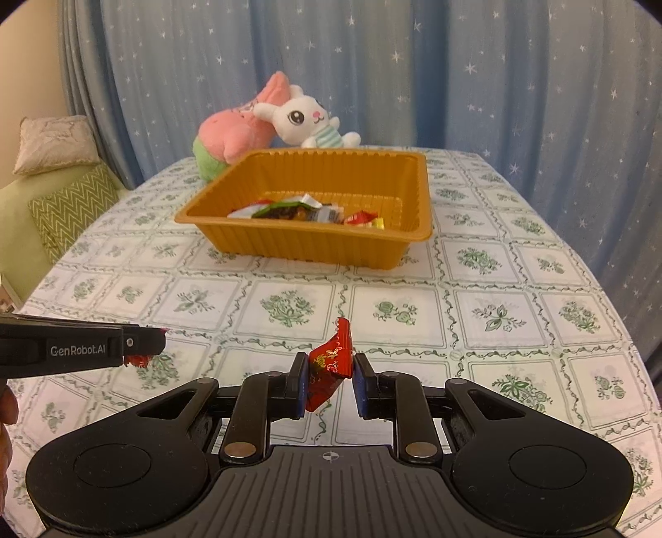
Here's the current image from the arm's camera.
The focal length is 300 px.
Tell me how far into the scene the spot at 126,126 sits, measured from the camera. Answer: 100.6 centimeters
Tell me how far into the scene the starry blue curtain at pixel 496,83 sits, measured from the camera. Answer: 52.8 centimeters
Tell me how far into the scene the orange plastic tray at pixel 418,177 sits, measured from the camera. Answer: 33.4 centimeters
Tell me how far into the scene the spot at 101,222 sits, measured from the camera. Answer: 46.2 centimeters
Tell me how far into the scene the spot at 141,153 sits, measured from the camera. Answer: 108.4 centimeters
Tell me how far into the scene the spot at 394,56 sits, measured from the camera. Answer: 52.9 centimeters
